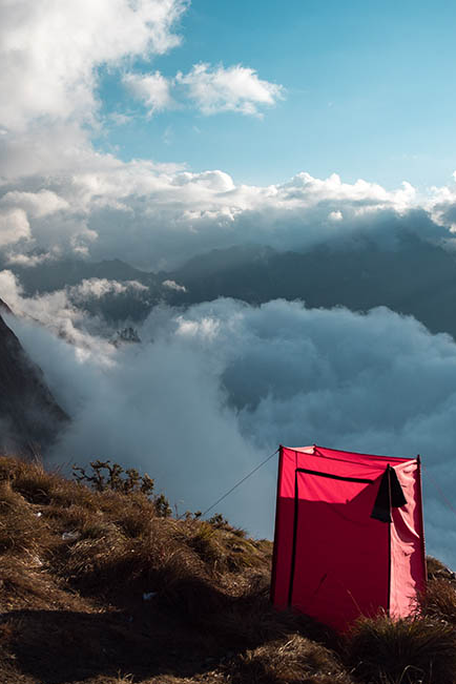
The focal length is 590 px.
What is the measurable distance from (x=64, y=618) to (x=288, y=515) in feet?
11.1

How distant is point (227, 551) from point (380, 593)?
8.56ft

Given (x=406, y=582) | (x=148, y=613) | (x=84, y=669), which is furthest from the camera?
(x=406, y=582)

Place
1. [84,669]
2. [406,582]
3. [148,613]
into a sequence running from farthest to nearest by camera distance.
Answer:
[406,582], [148,613], [84,669]

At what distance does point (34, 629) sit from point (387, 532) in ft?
15.5

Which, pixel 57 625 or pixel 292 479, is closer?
pixel 57 625

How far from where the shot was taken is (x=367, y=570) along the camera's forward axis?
8211mm

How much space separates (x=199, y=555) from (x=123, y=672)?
319cm

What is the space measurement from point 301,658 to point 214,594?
4.74ft

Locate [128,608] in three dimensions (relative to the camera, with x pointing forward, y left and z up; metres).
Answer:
(7.21, 1.22, -3.23)

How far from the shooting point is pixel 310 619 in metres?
7.79

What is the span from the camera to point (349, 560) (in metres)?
8.25

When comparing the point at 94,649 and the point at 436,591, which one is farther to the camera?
the point at 436,591

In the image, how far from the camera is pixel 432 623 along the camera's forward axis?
6.86m

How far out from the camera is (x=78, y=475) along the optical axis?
1304 cm

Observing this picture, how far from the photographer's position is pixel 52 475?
11623mm

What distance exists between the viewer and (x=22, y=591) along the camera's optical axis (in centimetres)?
673

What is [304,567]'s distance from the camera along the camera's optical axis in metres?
8.13

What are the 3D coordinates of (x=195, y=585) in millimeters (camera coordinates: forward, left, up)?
(7568, 436, -3075)

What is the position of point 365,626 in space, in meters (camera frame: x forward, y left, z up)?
(6.83, -1.47, -3.15)

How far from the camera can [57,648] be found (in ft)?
18.8

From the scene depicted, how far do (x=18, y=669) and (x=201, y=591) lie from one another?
9.15ft
